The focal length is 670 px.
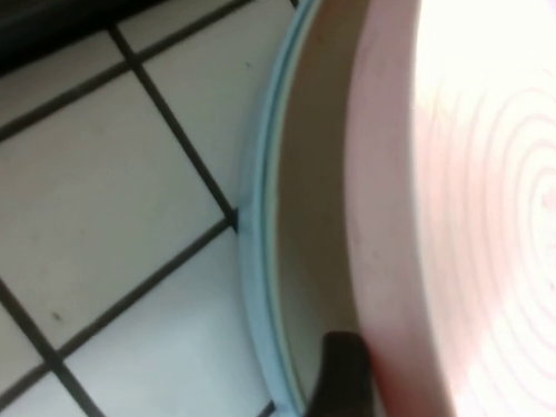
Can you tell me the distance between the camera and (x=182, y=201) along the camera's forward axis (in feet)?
0.47

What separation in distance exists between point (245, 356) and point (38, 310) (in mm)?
46

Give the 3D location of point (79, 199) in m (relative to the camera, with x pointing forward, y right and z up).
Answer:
(0.131, -0.038, 0.002)

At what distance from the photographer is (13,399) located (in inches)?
4.64

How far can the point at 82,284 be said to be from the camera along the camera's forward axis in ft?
0.42

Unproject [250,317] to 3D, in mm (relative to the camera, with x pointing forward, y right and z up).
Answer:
(146, -6, -24)

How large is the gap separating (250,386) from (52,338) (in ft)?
0.15

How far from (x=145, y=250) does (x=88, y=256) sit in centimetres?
1.2

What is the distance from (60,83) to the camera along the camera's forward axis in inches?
5.20

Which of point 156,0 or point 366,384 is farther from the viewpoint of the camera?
point 156,0

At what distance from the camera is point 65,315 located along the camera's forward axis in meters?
0.13

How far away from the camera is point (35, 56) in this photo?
130mm

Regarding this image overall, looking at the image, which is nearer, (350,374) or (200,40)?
(350,374)

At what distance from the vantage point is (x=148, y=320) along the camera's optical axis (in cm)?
13.5

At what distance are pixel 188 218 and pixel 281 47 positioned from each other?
4.8 cm

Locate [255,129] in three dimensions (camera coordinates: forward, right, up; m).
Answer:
(0.158, -0.005, 0.019)

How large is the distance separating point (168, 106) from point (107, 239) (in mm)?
33

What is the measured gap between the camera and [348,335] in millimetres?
114

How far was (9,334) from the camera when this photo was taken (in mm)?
119

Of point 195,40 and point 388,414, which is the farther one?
point 195,40
